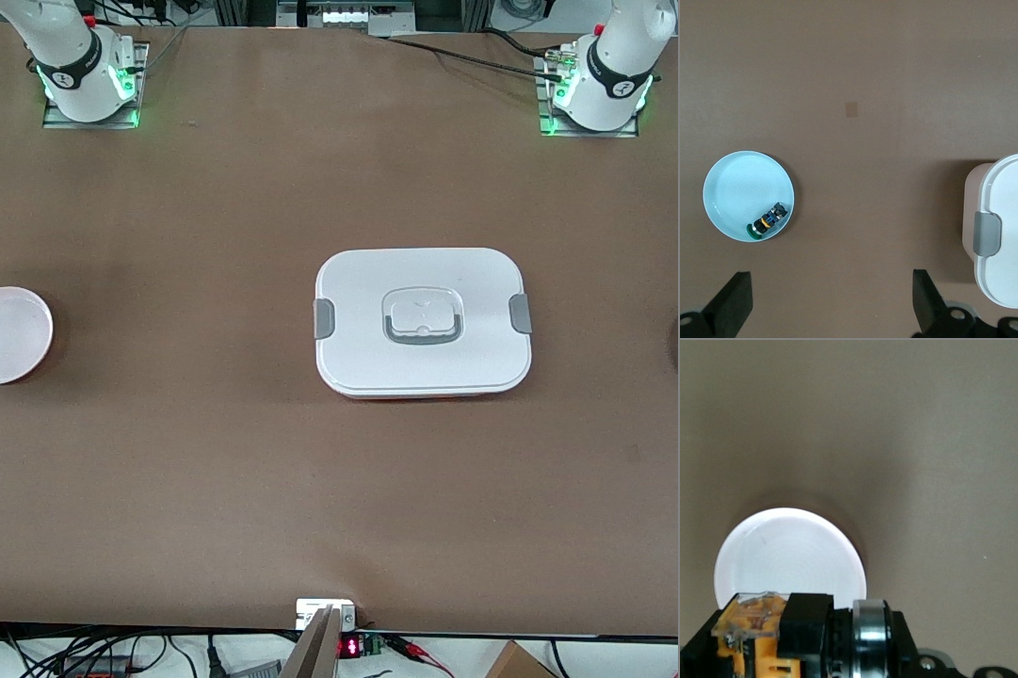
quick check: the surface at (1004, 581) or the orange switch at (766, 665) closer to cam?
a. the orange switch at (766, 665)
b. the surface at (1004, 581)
a
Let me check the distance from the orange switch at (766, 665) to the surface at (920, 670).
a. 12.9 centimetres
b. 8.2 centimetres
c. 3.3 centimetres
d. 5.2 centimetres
d
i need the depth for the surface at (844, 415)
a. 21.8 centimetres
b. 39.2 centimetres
b
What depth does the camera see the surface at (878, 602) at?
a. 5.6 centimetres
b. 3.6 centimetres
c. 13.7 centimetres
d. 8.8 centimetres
c
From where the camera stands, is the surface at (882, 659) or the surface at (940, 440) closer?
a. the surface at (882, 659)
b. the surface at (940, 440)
a
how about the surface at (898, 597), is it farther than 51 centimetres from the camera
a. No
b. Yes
a
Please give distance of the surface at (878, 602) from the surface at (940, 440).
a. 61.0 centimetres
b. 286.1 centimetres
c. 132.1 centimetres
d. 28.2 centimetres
d
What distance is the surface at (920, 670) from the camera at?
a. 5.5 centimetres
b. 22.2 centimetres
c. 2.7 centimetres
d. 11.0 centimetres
d
